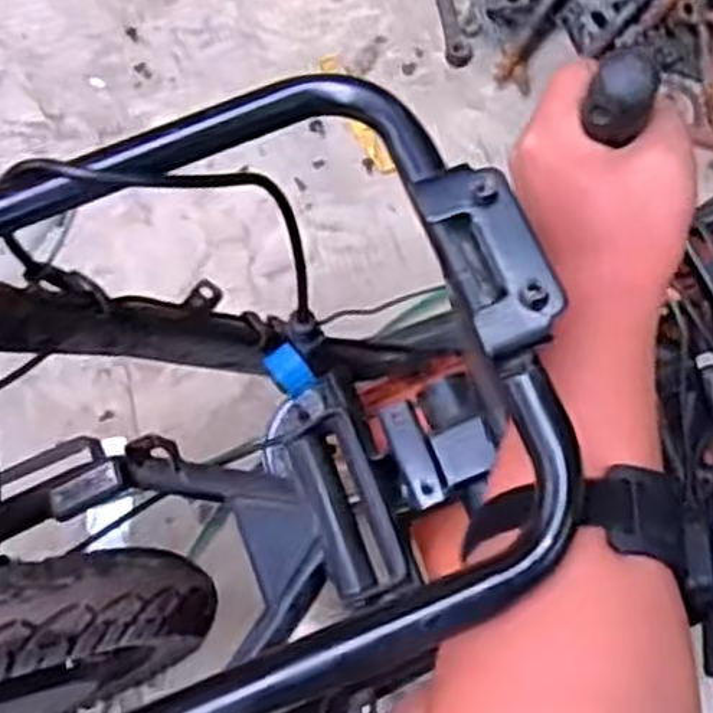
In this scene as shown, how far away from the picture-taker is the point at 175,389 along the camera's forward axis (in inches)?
39.19

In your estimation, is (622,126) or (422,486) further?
(422,486)

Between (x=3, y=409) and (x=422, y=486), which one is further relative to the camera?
(x=3, y=409)

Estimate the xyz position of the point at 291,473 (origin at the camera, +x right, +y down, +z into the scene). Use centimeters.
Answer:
(-4.5, 8.0, 70.1)

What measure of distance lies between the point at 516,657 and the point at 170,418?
720 millimetres

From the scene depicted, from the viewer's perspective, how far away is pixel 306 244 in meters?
1.059

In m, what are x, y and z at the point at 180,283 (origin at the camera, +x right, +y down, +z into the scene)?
(-0.187, -0.079, 1.058)

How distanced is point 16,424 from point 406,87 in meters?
0.547

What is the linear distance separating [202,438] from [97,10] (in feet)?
1.761

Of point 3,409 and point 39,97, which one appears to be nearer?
point 3,409

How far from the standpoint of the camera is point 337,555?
678 millimetres

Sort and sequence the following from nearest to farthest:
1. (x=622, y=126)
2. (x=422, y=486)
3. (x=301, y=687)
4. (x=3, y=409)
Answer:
(x=301, y=687) < (x=622, y=126) < (x=422, y=486) < (x=3, y=409)

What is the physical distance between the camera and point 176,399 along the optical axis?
100.3cm

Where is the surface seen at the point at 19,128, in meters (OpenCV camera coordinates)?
(-0.378, -0.256, 1.102)

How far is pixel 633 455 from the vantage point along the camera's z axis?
1.321 feet

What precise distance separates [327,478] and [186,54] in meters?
0.632

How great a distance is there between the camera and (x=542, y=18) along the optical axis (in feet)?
3.559

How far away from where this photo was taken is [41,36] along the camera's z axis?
3.761 ft

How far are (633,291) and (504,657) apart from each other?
17.4 cm

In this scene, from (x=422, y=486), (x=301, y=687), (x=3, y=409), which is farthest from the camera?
(x=3, y=409)

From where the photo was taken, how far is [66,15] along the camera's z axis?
1.150 m

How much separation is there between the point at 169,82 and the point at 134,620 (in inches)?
26.22

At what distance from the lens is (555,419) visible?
35.0 centimetres
